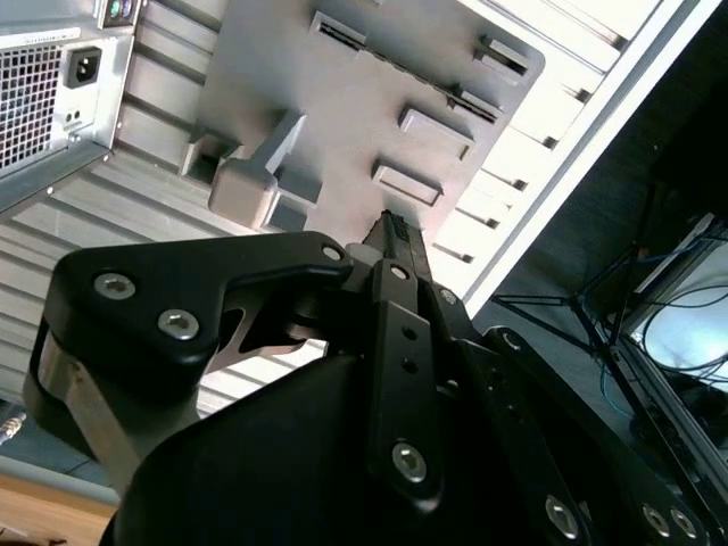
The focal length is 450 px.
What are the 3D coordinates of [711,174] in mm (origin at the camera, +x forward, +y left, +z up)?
(1011, -792, 215)

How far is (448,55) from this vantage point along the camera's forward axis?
319 millimetres

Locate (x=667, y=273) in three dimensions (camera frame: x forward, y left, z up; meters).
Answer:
(1.219, -0.832, -0.011)

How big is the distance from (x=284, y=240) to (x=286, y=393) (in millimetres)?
46

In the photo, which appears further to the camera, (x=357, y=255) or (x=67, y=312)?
(x=357, y=255)

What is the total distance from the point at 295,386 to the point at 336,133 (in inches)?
11.78

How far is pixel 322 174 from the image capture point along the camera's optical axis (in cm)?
36.8

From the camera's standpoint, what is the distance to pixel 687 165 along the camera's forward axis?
3.529 feet

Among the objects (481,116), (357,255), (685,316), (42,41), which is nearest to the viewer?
(357,255)

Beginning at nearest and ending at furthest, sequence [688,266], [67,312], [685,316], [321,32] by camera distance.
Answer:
[67,312] < [321,32] < [688,266] < [685,316]

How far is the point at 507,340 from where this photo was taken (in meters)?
0.12

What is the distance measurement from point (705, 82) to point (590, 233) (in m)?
0.44

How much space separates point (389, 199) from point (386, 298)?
0.28 metres

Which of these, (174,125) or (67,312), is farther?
(174,125)

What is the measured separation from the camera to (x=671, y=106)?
109.5 centimetres

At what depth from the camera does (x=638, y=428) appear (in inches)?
68.39

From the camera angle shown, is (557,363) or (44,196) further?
(557,363)

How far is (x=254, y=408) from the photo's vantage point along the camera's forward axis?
0.234 ft

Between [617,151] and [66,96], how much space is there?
1236 millimetres

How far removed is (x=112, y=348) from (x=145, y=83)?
1.102ft

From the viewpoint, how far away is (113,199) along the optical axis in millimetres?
393

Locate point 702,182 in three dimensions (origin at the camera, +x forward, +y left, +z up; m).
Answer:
(1.027, -0.783, 0.200)

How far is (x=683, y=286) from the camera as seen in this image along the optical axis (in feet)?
4.04
